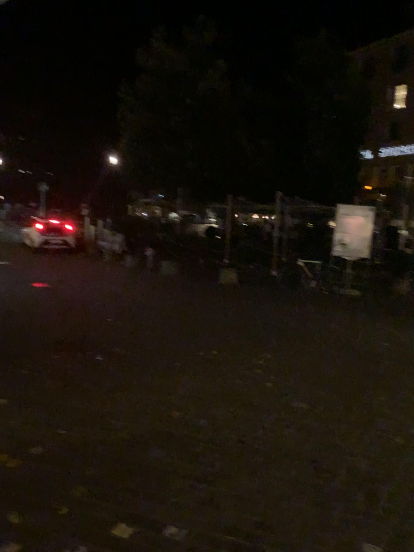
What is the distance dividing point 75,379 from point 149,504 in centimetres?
226

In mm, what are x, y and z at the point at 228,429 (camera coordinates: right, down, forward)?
(177, 1259, 3637)

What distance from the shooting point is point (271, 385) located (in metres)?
4.68

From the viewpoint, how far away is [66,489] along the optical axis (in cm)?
270

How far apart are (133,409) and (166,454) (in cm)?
85

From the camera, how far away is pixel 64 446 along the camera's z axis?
10.6ft

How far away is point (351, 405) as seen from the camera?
4.23 meters

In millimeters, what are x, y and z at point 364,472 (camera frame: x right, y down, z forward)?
(1057, 1351, 3072)

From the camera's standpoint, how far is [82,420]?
145 inches

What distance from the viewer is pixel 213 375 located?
4.98 meters

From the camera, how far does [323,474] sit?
301 centimetres

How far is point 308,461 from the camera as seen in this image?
3164 millimetres

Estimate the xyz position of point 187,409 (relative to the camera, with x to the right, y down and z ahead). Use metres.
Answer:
(-0.16, 1.22, 4.00)

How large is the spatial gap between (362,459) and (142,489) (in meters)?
1.56

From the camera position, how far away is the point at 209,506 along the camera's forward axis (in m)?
2.62
